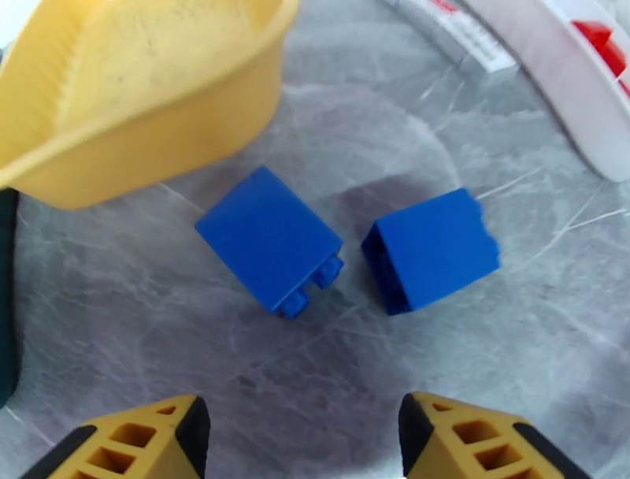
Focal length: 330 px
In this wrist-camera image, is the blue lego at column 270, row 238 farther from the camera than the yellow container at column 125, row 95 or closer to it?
closer
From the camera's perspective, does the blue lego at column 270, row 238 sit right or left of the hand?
left
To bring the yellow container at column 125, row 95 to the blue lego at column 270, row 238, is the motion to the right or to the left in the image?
right
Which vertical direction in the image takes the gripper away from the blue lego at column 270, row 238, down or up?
down
